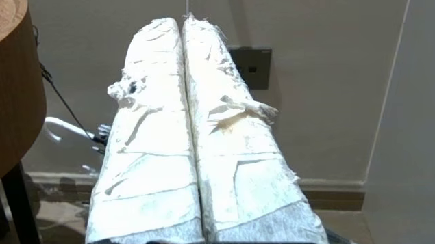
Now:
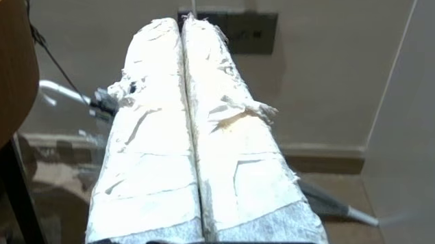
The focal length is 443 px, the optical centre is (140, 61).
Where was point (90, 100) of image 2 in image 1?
[94, 135]
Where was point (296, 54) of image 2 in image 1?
[291, 88]
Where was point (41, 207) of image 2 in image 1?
[45, 243]
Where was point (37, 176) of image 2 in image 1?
[40, 214]
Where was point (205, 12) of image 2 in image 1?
hidden
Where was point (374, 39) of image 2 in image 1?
[365, 73]
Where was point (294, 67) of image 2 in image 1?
[290, 101]
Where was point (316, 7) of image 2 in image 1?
[307, 43]
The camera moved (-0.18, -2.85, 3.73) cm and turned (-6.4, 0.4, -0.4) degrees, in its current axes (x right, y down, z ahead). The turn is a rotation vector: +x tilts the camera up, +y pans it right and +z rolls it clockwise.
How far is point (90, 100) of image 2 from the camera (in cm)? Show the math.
Same point in image 1: (94, 135)
Lens distortion: small
With the camera's turn undone = (94, 135) rotated by (6.4, -0.4, 0.4) degrees = (91, 85)
Shift in y = 85 − 100 = -15 px
Pixels from centre = 85 − 61 = 24 px
Depth = (focal length × move down − pixels from centre × move ahead) / shift = (443 × (-2.85) − 24 × 3.73) / (-15) = (-1262.55 − 89.52) / (-15) = -1352.07 / (-15) = 90.1 cm
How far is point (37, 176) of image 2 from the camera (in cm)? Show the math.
Same point in image 1: (40, 214)
Lens distortion: small
With the camera's turn undone = (40, 214) rotated by (6.4, -0.4, 0.4) degrees = (39, 160)
Shift in y = 160 − 176 = -16 px
Pixels from centre = 160 − 61 = 99 px
Depth = (focal length × move down − pixels from centre × move ahead) / shift = (443 × (-2.85) − 99 × 3.73) / (-16) = (-1262.55 − 369.27) / (-16) = -1631.82 / (-16) = 102.0 cm
